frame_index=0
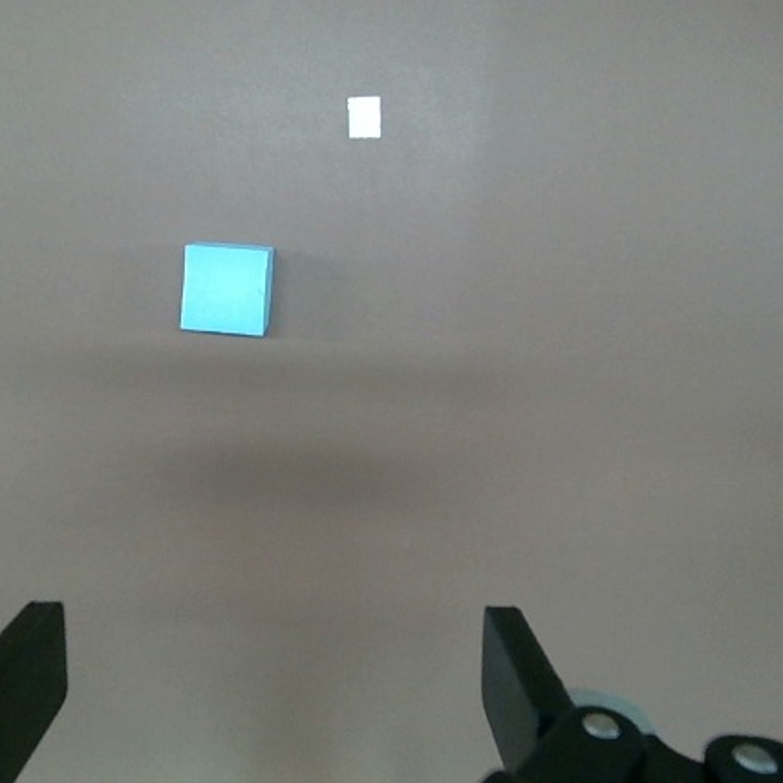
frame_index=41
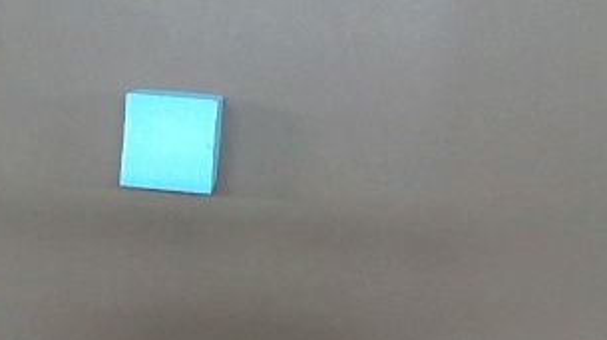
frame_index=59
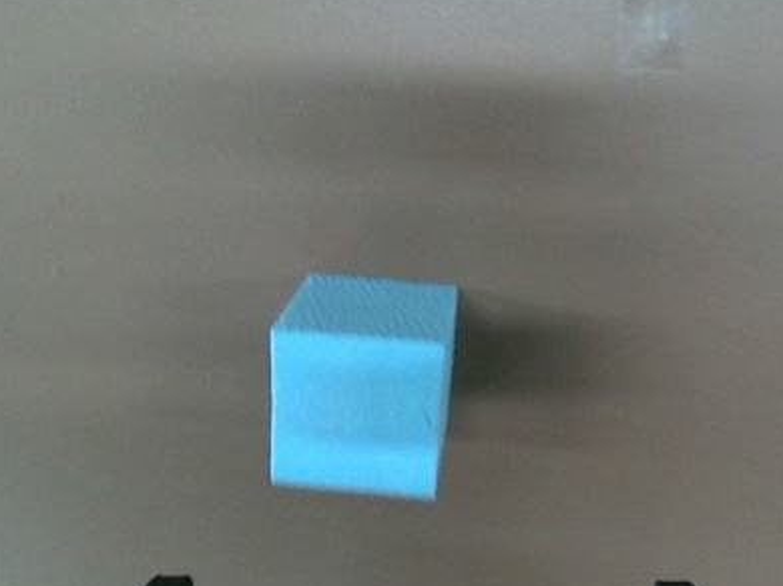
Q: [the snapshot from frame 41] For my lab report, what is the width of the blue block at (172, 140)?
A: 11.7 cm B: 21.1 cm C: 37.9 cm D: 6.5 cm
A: D
